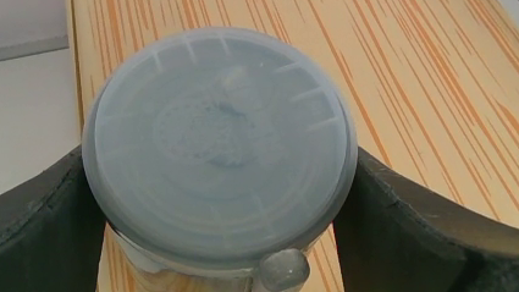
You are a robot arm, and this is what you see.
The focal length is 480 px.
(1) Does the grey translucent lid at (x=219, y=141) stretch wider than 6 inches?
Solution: no
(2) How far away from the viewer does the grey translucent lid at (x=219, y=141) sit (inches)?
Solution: 4.3 inches
